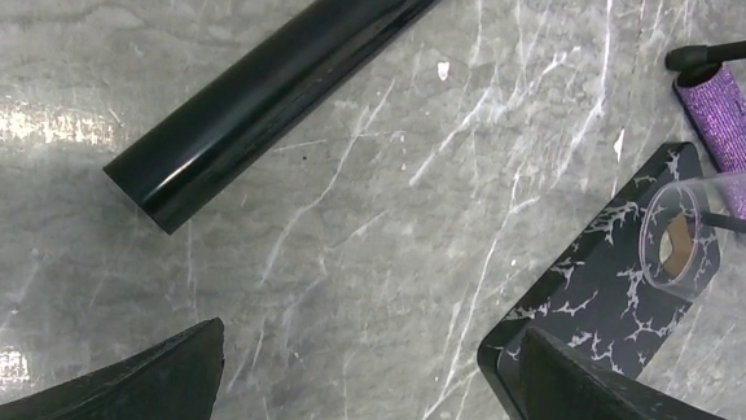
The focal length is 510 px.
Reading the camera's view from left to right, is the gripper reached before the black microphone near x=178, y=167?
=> No
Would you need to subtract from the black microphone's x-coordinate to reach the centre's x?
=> No
